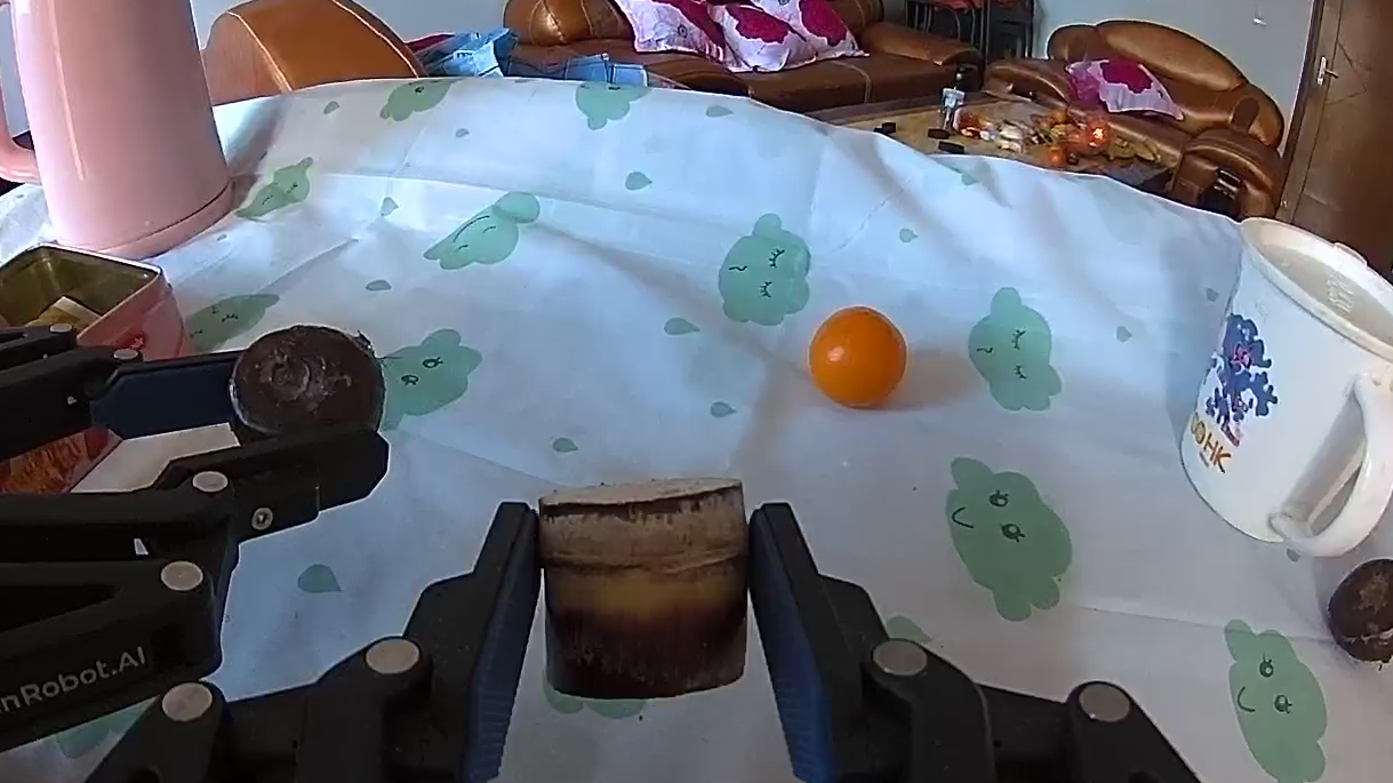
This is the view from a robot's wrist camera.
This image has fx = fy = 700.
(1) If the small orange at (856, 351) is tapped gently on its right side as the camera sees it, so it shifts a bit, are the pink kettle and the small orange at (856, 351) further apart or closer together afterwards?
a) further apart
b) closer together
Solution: b
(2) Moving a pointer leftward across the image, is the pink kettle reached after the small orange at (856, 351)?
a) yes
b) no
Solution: a
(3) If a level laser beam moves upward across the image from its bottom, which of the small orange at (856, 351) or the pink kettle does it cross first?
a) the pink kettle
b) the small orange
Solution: b
